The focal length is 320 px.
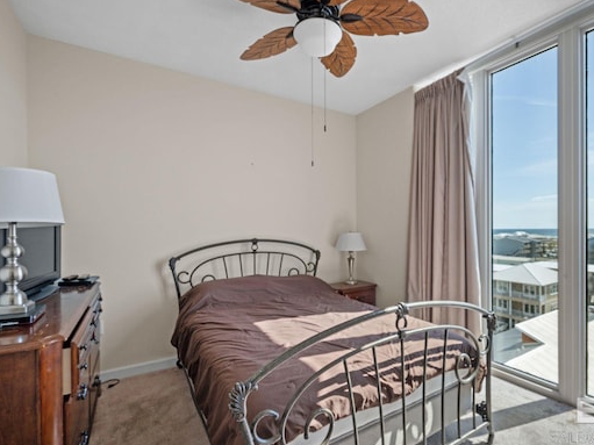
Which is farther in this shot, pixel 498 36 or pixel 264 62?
pixel 264 62

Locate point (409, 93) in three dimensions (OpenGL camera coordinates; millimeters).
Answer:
(1186, 1342, -3287)

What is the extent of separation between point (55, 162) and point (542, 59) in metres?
3.93

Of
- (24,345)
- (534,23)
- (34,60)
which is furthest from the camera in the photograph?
(34,60)

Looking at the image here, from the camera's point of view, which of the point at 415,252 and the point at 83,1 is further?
the point at 415,252

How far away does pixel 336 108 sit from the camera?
3921mm

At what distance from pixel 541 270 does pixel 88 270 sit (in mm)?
3652

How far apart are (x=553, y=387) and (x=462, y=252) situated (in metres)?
1.16

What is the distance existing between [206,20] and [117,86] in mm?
1104

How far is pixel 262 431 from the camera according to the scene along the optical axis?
1.21 metres

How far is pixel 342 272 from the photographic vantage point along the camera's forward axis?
13.2 feet

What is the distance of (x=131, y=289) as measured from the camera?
294 cm

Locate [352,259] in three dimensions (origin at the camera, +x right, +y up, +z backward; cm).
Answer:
(70, -46, -389)

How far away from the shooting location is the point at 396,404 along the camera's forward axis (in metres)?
1.53

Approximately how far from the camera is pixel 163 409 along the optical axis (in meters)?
2.37

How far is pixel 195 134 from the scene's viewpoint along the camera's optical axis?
3.21 meters

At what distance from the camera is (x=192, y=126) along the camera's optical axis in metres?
3.20

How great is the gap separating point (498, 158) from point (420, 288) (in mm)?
1378

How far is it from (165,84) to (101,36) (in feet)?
1.86

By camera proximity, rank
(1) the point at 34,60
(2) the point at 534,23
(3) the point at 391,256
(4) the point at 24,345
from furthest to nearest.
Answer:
(3) the point at 391,256, (1) the point at 34,60, (2) the point at 534,23, (4) the point at 24,345

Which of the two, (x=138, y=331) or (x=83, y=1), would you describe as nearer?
(x=83, y=1)

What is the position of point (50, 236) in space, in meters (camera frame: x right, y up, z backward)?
(-1.59, -0.09, -2.22)

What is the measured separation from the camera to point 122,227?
2.91 metres
